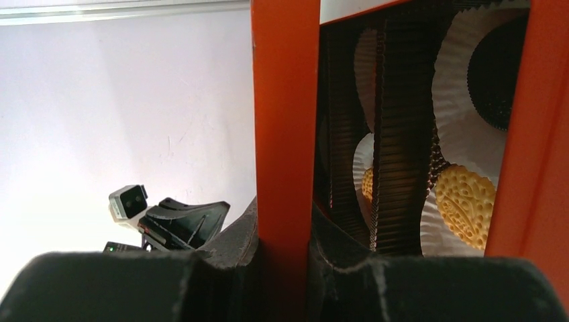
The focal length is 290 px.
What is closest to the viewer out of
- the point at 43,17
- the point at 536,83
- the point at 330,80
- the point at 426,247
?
the point at 536,83

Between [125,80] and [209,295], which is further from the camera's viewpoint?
[125,80]

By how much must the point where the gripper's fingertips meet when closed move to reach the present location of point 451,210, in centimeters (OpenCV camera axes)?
(9.9, 1.3, 2.1)

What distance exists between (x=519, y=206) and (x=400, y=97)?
0.107 meters

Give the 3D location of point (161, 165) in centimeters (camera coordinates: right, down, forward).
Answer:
(-35.6, 1.2, 81.7)

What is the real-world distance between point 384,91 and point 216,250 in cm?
16.2

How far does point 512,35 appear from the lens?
0.401 feet

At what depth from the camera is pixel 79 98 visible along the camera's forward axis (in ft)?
2.376

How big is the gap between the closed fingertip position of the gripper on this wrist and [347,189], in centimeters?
19.2

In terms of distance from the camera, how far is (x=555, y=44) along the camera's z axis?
8.6 cm

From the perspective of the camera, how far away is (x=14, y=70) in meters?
0.681

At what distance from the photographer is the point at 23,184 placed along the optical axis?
2.524ft

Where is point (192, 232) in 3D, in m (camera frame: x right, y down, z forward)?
(-0.133, 0.100, 0.406)

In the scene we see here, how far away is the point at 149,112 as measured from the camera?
0.764m

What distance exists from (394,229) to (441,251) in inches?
1.47

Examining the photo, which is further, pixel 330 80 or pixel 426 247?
pixel 330 80

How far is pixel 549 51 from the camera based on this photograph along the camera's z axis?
87 mm

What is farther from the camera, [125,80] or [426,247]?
[125,80]

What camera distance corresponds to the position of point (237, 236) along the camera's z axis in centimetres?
8.6

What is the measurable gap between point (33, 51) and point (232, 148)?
1.700 feet

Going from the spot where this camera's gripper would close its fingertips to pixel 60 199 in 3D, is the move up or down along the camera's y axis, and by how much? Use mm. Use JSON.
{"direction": "down", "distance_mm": 90}

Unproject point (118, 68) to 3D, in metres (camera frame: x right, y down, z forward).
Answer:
(-0.422, -0.231, 0.717)

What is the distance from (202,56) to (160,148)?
276 mm

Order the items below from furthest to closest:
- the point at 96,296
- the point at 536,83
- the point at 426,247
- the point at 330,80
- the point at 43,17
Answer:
the point at 43,17 > the point at 330,80 > the point at 426,247 > the point at 536,83 > the point at 96,296

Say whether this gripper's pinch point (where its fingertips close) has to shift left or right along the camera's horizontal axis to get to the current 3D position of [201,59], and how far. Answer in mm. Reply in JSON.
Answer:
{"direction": "left", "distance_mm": 219}

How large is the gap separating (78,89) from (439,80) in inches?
32.74

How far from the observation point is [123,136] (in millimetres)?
773
